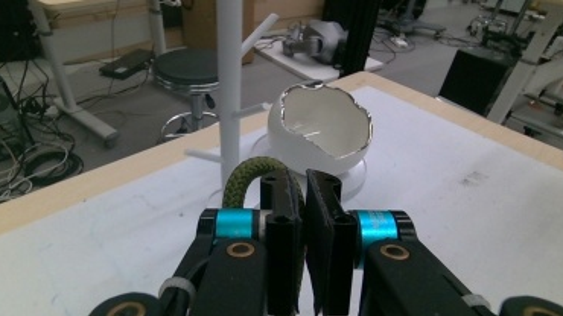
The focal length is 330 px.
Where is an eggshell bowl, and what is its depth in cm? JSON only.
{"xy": [321, 125], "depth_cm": 47.0}
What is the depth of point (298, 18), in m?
3.212
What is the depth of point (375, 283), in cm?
6.7
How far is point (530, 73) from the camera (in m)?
1.753
